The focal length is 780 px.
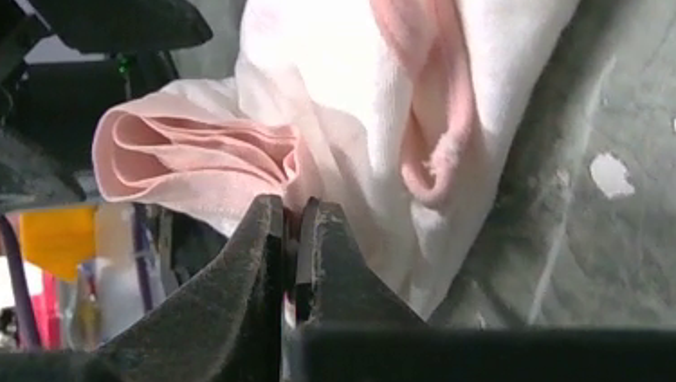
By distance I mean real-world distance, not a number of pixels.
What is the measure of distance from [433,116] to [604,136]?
2.9 cm

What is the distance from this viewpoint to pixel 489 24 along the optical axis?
0.11 m

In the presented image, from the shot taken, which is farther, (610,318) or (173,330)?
(610,318)

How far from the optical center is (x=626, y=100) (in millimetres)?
106

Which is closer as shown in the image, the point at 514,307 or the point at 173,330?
the point at 173,330

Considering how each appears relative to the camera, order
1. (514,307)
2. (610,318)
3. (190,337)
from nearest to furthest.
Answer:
(190,337) → (610,318) → (514,307)

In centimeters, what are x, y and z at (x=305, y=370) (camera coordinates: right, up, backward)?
(-0.1, -0.8, -3.5)

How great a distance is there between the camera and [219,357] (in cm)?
7.7

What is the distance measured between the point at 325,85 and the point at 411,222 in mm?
30

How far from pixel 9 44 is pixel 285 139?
158 mm

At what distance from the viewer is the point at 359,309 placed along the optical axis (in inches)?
3.68

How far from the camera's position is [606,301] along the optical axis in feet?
0.38

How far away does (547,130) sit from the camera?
12.3cm

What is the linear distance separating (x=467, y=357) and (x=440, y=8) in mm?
92

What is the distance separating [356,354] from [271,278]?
7.5 centimetres

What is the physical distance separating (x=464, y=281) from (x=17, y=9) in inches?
7.81

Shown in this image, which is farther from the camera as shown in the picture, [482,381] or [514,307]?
[514,307]

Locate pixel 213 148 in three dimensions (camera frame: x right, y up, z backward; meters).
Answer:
(-0.025, 0.009, -0.159)

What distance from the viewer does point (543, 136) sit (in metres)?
0.12

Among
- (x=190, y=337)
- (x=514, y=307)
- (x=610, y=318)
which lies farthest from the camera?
(x=514, y=307)

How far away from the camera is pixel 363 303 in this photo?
0.10 metres

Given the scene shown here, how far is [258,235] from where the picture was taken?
0.407 feet

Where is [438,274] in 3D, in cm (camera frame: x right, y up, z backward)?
(1.8, -1.5, -14.2)
